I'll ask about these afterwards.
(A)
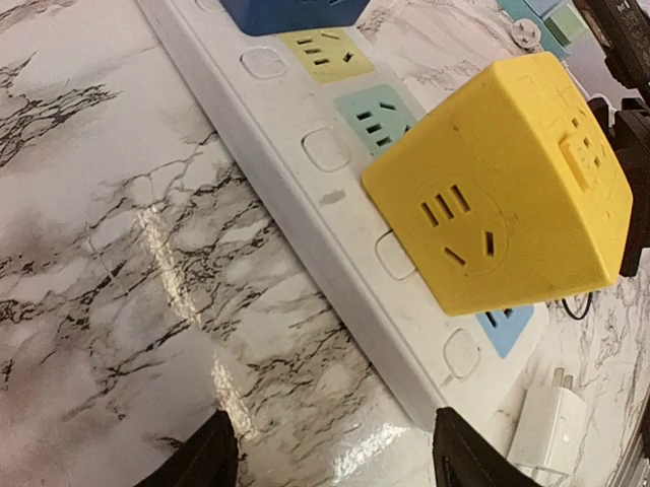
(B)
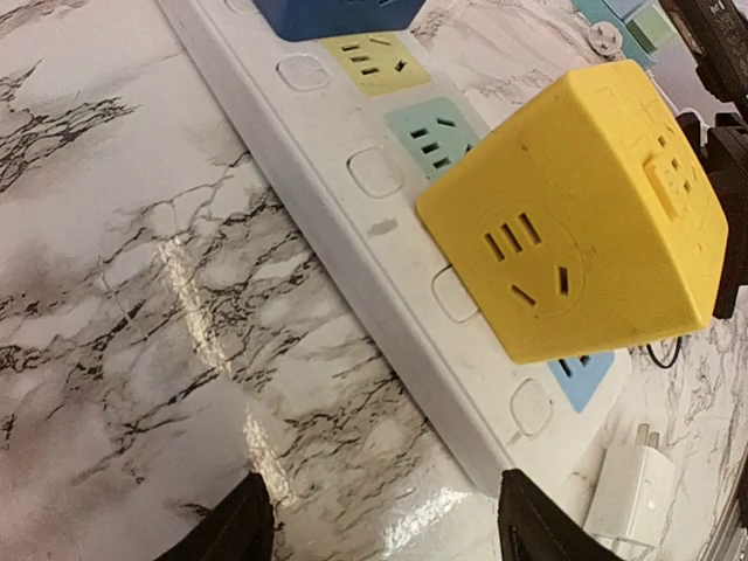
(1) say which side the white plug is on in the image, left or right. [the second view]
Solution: right
